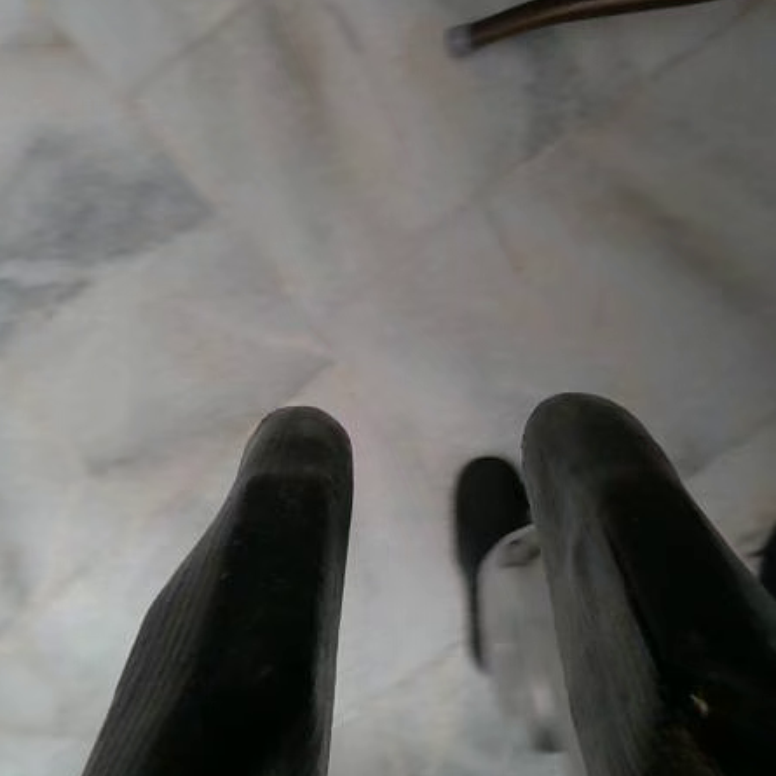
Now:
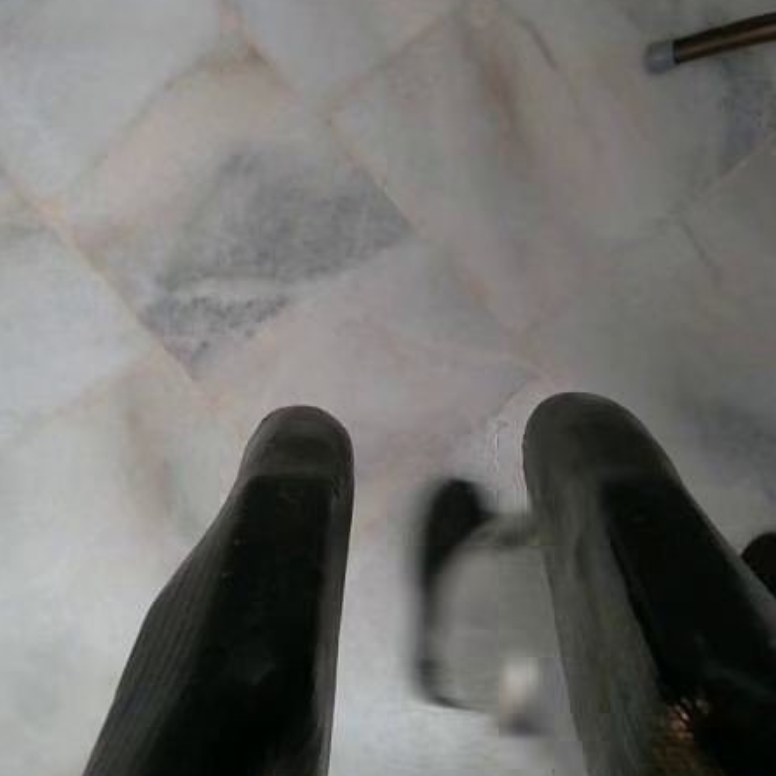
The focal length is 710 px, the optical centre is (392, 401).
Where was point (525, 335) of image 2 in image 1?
[322, 320]
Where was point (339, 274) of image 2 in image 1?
[139, 257]
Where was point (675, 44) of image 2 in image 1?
[477, 25]
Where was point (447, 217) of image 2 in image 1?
[247, 200]
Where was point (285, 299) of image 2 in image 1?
[85, 280]
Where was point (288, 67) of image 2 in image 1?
[94, 50]
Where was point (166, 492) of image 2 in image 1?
out of view
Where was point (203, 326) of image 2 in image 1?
[4, 307]
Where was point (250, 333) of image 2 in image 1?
[50, 314]
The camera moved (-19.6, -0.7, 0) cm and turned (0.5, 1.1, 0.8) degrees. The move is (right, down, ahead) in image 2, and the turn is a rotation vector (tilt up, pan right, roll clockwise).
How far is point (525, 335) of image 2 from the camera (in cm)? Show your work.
Match in image 1: (322, 320)
Lens distortion: small
With the camera's turn undone = (322, 320) rotated by (-0.5, -1.1, -0.8) degrees = (307, 327)
Shift in x = 307 − 525 = -218 px
Pixels from centre = 307 − 392 = -85 px
Depth = (focal length × move right − pixels from centre × move ahead) / shift = (710 × (-19.6) − (-85) × 0) / (-218) = (-13916 − 0) / (-218) = -13916 / (-218) = 63.8 cm
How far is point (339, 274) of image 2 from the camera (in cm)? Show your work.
Match in image 1: (139, 257)
Lens distortion: small
With the camera's turn undone = (139, 257) rotated by (-0.5, -1.1, -0.8) degrees = (122, 266)
Shift in x = 122 − 339 = -217 px
Pixels from centre = 122 − 392 = -270 px
Depth = (focal length × move right − pixels from centre × move ahead) / shift = (710 × (-19.6) − (-270) × 0) / (-217) = (-13916 − 0) / (-217) = -13916 / (-217) = 64.1 cm
